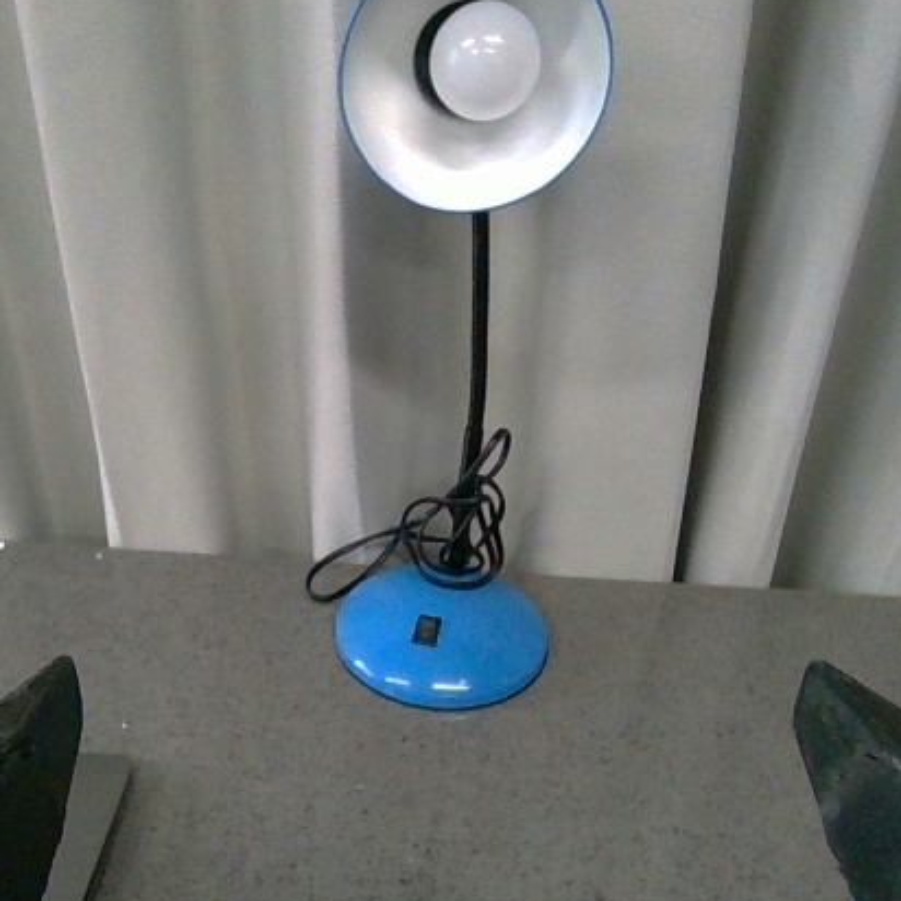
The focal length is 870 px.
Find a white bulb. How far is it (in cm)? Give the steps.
Pixel: (484, 60)
Edge pixels: (429, 61), (539, 61)
Apparent span = 539 - 429 = 110 px
True span ≈ 4.6 cm
Distance from the camera = focal length · true span / apparent span = 870 · 4.6 / 110 = 36.4 cm
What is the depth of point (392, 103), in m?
0.389
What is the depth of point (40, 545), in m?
0.664
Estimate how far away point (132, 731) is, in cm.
49.8
